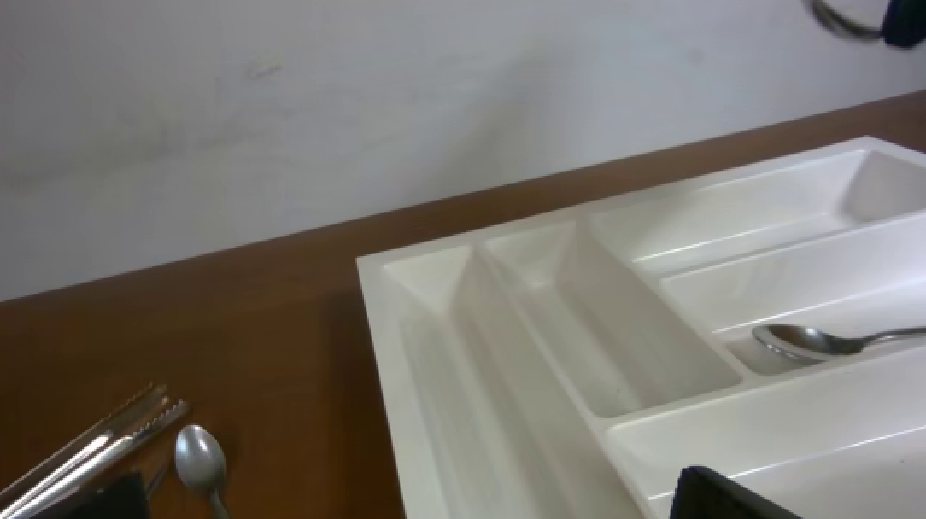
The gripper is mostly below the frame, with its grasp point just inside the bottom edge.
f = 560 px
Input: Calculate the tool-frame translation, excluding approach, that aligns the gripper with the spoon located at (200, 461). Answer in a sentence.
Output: To line the gripper up with the spoon located at (200, 461) in its own frame, it should move 12.3 centimetres left and 15.2 centimetres down.
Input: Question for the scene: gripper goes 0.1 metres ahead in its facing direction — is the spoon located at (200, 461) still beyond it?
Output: Yes
